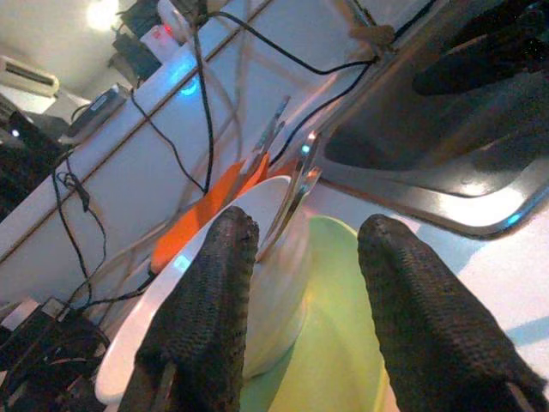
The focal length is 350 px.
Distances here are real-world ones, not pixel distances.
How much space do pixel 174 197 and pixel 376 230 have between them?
0.522 metres

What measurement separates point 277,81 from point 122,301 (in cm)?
44.5

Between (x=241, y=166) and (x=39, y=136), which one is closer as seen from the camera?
(x=241, y=166)

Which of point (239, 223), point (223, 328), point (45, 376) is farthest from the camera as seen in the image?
point (45, 376)

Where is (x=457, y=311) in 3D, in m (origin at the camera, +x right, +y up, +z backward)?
(0.032, -0.018, -0.060)

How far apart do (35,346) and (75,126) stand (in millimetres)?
309

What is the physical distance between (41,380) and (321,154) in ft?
1.434

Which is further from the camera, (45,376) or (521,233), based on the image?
(45,376)

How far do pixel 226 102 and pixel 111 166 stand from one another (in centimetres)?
21.1

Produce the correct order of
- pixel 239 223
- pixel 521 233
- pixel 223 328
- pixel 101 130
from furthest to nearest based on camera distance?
pixel 101 130
pixel 521 233
pixel 239 223
pixel 223 328

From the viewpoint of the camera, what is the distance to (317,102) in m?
0.589

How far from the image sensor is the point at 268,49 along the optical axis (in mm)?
554

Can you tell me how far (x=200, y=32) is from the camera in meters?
0.516

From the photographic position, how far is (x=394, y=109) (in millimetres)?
526

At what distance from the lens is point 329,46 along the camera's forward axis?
1.888 feet

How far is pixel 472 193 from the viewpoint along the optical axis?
18.8cm

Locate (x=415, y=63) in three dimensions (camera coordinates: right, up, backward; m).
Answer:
(0.215, 0.227, -0.524)

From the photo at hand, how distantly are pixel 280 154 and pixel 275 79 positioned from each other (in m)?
0.125

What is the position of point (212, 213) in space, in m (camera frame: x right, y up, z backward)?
(-0.086, -0.004, -0.463)

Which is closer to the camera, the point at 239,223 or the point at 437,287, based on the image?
the point at 437,287

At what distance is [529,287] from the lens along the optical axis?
5.24 inches

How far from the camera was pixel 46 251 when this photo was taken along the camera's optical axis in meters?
0.554

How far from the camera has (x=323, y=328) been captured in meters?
0.192
